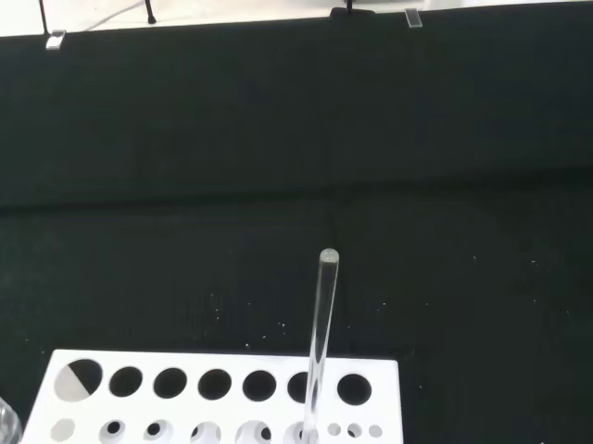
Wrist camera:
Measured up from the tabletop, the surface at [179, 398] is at 8.8 cm.
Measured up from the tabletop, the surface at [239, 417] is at 8.8 cm.
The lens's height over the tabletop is 42.7 cm.
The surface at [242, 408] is 8.8 cm above the tabletop.
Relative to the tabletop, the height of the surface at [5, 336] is 0.0 cm.
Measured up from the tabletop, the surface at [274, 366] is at 8.8 cm.
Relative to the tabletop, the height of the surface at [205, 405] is 8.8 cm.
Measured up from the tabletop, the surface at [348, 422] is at 8.8 cm.
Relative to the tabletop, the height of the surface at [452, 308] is 0.0 cm.
